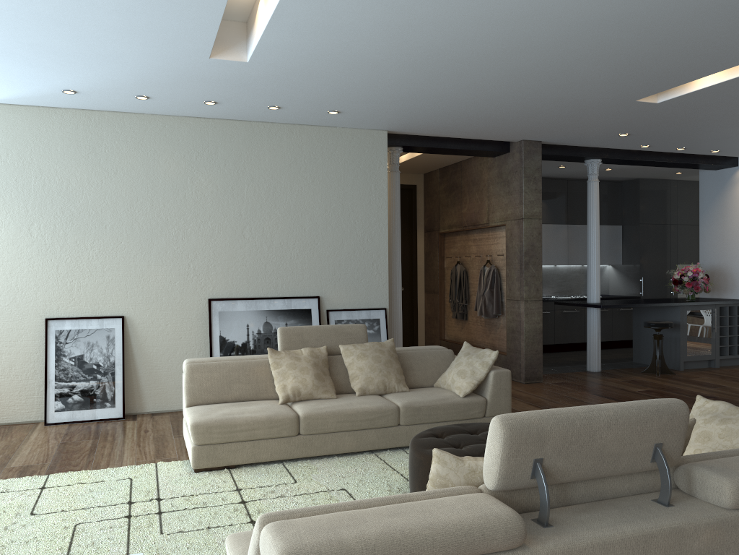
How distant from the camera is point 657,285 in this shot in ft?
37.5

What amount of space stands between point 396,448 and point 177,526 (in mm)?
1957

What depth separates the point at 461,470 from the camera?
223cm

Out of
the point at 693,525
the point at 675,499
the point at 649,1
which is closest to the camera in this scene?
the point at 693,525

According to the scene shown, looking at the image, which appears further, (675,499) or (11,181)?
(11,181)

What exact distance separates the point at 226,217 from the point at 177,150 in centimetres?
83

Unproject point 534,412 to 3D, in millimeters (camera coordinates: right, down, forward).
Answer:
(550, 449, 2135)

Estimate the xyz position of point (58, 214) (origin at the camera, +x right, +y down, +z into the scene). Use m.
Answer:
(-2.98, -0.60, 6.13)

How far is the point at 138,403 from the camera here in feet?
21.0

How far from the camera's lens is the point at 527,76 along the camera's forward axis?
5.27 meters

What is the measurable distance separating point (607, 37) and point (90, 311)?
16.8 feet

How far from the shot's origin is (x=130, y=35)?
4.27 m

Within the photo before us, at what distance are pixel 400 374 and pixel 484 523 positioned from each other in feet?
11.6

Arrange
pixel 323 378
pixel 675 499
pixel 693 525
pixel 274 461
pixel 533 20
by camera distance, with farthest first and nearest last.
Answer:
1. pixel 323 378
2. pixel 274 461
3. pixel 533 20
4. pixel 675 499
5. pixel 693 525

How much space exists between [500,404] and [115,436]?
3309 mm

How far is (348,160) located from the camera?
710cm

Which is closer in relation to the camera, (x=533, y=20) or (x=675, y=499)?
(x=675, y=499)

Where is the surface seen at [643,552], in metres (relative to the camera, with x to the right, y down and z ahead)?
(0.87, 0.87, 2.03)

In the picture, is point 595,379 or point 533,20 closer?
point 533,20

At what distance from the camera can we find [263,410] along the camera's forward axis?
4.72 metres

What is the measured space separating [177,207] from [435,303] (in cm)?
494

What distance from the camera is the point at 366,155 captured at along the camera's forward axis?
717cm

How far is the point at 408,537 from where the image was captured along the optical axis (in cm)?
178
